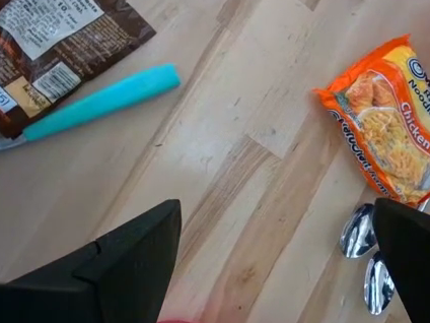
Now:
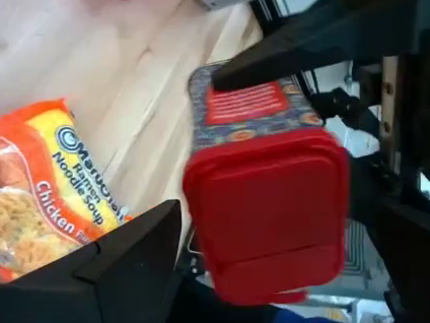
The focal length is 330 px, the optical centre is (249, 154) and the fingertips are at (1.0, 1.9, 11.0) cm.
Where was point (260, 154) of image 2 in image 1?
out of view
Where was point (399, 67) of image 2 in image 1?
out of view
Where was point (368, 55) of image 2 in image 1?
out of view
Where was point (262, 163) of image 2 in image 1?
out of view
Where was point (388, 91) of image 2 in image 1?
out of view
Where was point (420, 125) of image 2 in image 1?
out of view
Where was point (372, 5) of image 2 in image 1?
out of view
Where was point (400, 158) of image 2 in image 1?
out of view
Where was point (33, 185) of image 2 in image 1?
[399, 105]
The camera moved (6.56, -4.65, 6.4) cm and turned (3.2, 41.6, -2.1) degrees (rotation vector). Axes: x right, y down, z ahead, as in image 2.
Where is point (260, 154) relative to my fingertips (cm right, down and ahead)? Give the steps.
Match in image 1: out of view, so can't triangulate
Estimated depth ≈ 9.3 cm
Right of the camera = (x - centre x) · depth / focal length = (260 - 249) · 9.3 / 330 = 0.3 cm
Down from the camera = (y - centre y) · depth / focal length = (154 - 154) · 9.3 / 330 = 0.0 cm
Offset = (right, down, depth) - fingertips = (0.3, 0.0, 9.3) - (1.0, 1.9, 11.0) = (-0.7, -1.9, -1.7) cm
Between the fingers? no
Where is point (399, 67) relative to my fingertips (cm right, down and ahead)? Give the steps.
Match in image 1: out of view, so can't triangulate
Estimated depth ≈ 13.8 cm
Right of the camera = (x - centre x) · depth / focal length = (399 - 249) · 13.8 / 330 = 6.3 cm
Down from the camera = (y - centre y) · depth / focal length = (67 - 154) · 13.8 / 330 = -3.6 cm
Offset = (right, down, depth) - fingertips = (6.3, -3.6, 13.8) - (1.0, 1.9, 11.0) = (5.3, -5.5, 2.8) cm
Between the fingers? no
